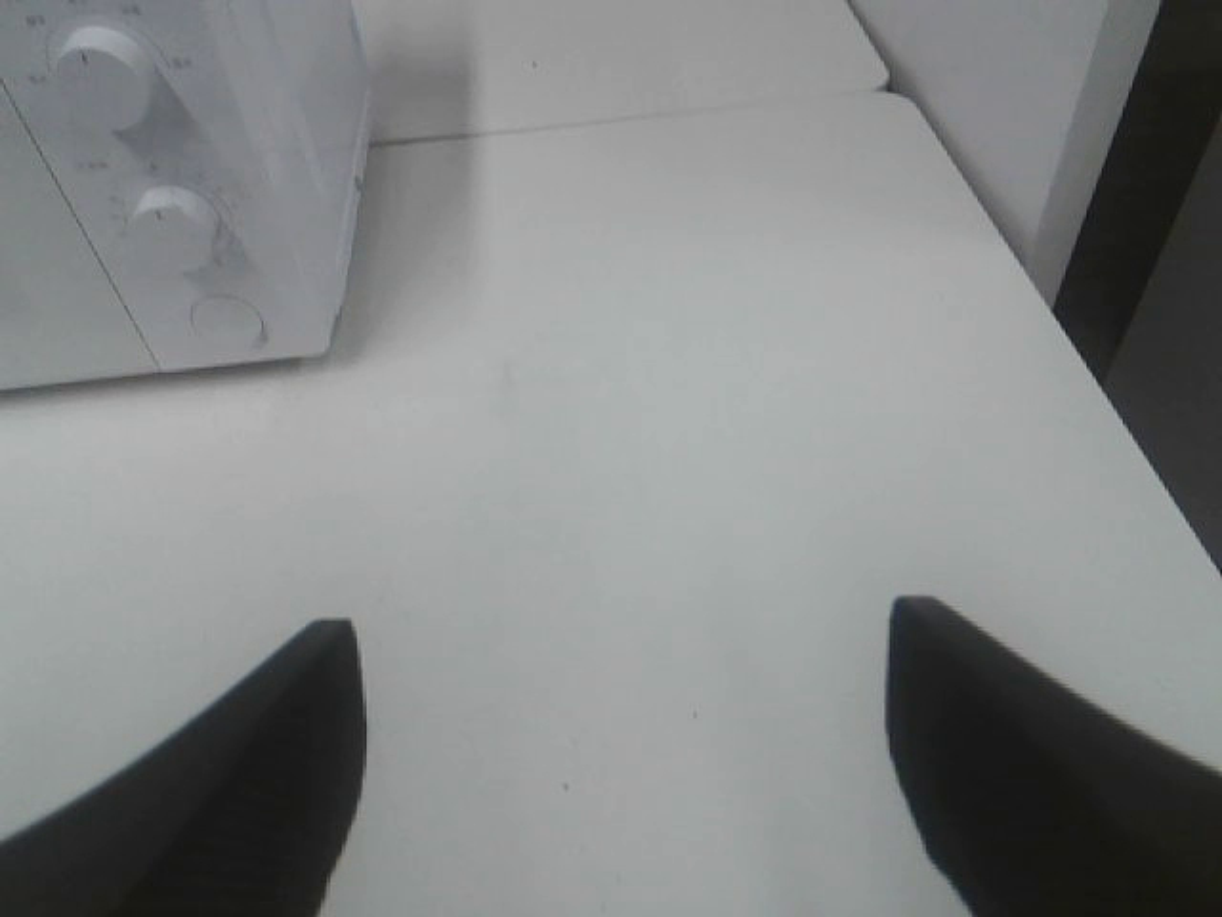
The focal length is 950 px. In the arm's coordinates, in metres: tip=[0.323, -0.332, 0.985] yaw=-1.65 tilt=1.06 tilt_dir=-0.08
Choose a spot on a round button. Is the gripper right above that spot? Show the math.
Round button: pixel (104, 67)
Where the gripper would land: below the image
Offset right in the image ~ -0.206 m
Offset up in the image ~ 0.320 m
Image right, in the arm's axes = (cos(yaw), sin(yaw)) = (cos(-1.65), sin(-1.65)) = (-0.079, -0.997)
Image up, in the arm's axes = (-sin(yaw), cos(yaw)) = (0.997, -0.079)
Move = offset right * image right + offset up * image up = -0.206 * (-0.079, -0.997) + 0.320 * (0.997, -0.079) = (0.335, 0.180) m
New position = tip + move = (0.323, -0.332) + (0.335, 0.180) = (0.658, -0.152) m
Length of the move = sqrt(0.335**2 + 0.180**2) = 0.380 m
Lined up (within 0.02 m)? 0.380 >= 0.02, so no
